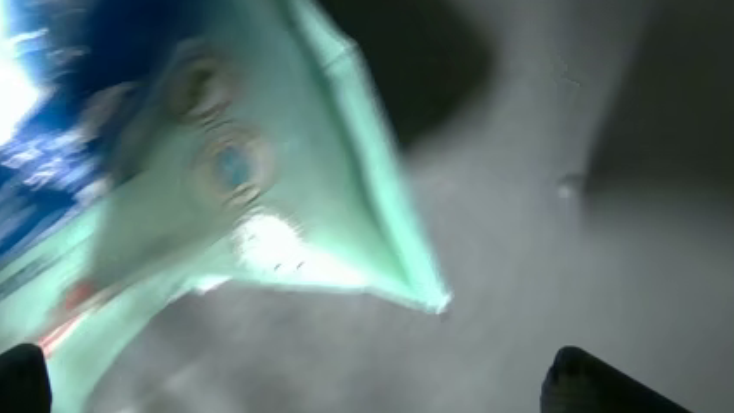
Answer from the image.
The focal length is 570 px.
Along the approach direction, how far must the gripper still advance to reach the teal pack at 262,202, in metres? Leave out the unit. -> 0.012
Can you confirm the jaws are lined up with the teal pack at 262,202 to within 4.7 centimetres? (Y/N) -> Y.
